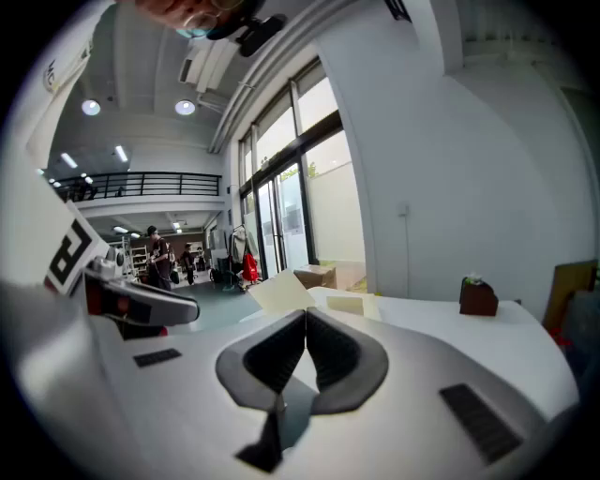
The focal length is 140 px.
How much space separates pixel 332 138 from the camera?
1.760 m

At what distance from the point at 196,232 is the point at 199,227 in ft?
0.921

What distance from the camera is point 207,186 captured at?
444.3 cm

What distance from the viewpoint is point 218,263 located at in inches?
160.39

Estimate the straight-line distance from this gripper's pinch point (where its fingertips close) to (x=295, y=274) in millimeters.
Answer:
1723

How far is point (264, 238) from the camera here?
10.597ft

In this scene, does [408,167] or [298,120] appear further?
[298,120]

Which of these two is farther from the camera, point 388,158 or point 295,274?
point 295,274

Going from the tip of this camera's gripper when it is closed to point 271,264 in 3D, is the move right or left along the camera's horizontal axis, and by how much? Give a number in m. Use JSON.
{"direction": "left", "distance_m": 0.739}

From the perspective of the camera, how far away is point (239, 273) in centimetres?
302.2

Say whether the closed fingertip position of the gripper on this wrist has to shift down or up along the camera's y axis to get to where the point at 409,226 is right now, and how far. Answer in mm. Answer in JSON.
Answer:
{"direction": "up", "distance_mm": 144}

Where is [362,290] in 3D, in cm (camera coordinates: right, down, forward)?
(73.2, 66.1, 165.4)

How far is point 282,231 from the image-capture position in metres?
2.706

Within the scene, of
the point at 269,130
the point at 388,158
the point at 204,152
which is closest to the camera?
the point at 388,158

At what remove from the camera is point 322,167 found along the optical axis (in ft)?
6.387

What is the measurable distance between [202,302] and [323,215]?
3123 mm

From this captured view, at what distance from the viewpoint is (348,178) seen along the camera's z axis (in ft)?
5.476

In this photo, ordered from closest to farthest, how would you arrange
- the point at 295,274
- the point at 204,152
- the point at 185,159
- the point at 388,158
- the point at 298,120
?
the point at 388,158
the point at 295,274
the point at 298,120
the point at 185,159
the point at 204,152

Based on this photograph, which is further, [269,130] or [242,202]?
[242,202]

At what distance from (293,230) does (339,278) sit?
1.134 m

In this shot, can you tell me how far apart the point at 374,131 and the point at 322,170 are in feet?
3.191

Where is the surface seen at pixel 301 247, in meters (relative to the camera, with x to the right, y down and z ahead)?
(-0.047, 0.173, 2.379)

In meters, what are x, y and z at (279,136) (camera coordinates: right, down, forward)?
(-0.523, -2.178, 2.641)

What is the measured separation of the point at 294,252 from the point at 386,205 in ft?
5.746

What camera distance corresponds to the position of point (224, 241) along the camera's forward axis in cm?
464.1

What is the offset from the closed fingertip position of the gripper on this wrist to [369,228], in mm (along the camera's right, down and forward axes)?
(599, -139, 1103)

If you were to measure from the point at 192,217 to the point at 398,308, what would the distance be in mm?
6733
